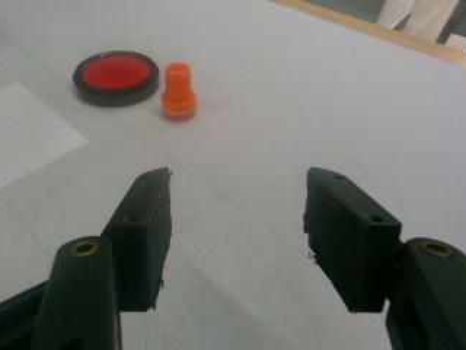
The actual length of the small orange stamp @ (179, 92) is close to 1.6 inches.
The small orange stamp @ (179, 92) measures 0.8 inches across.
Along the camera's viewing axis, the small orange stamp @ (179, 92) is 8.9 inches out.
